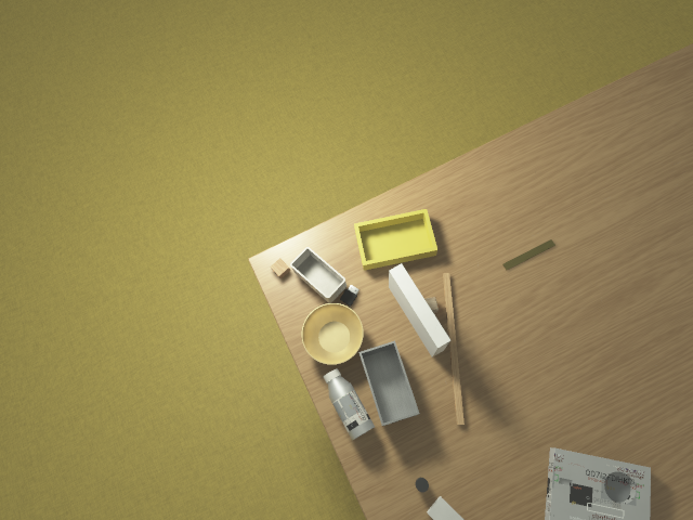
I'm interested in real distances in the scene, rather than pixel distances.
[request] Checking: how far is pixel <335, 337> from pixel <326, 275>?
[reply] 12cm
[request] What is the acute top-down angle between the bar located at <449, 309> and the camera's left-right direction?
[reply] 88°
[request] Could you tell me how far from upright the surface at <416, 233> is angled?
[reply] 90°
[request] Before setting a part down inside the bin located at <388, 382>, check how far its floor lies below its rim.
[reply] 5cm
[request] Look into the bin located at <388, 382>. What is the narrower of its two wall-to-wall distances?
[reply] 6cm
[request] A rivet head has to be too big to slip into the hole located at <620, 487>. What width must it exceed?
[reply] 5cm
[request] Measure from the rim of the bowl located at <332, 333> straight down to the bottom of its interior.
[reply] 4cm
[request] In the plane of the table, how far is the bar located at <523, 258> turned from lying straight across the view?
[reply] 26°
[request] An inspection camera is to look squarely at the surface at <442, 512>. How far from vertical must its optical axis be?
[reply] 0°
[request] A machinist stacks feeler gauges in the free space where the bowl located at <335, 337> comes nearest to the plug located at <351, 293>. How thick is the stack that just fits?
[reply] 2cm
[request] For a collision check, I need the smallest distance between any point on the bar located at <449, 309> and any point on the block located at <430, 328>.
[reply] 1cm
